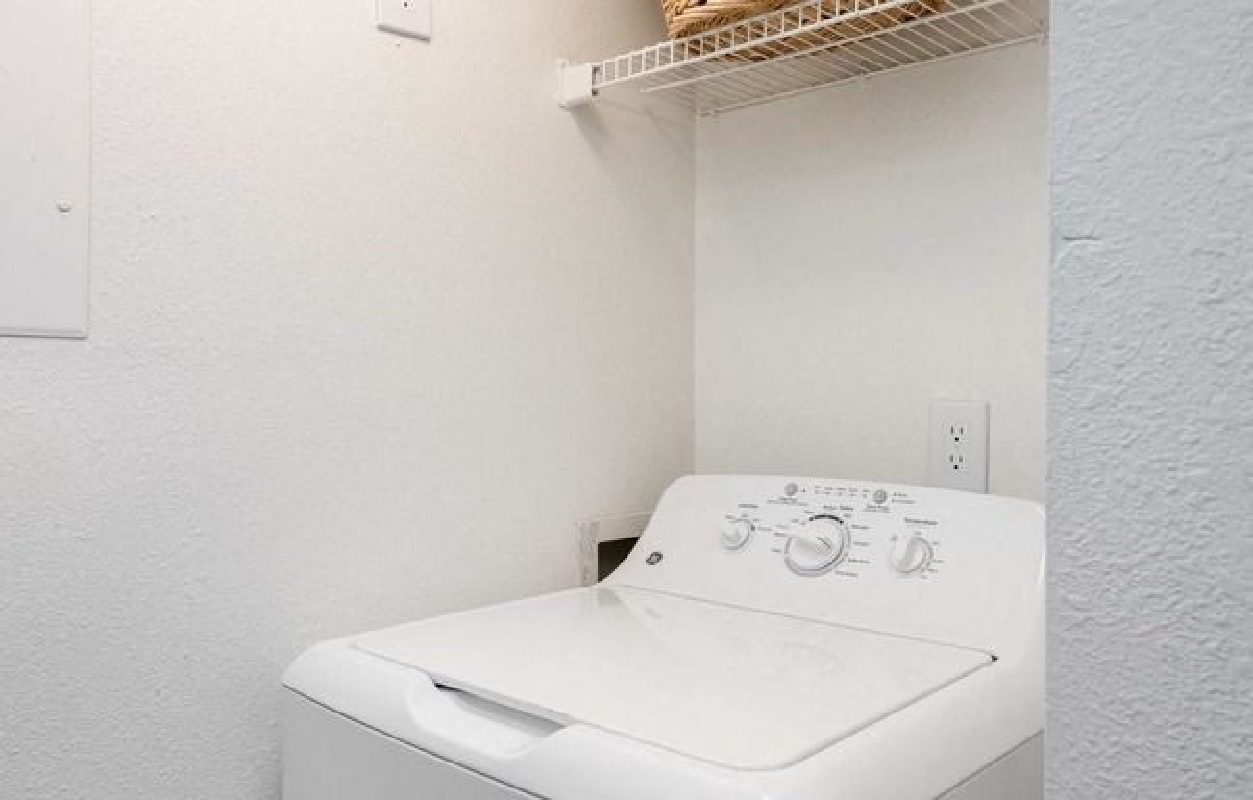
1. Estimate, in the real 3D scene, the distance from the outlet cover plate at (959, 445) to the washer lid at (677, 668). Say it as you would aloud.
fifty-nine centimetres
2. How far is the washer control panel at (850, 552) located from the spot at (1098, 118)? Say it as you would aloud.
eighty-two centimetres
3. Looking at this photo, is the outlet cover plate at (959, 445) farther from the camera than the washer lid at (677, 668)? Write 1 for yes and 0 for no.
1
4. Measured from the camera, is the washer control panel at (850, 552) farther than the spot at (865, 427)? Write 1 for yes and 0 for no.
0
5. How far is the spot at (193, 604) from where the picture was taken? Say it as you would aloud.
one hundred forty-five centimetres
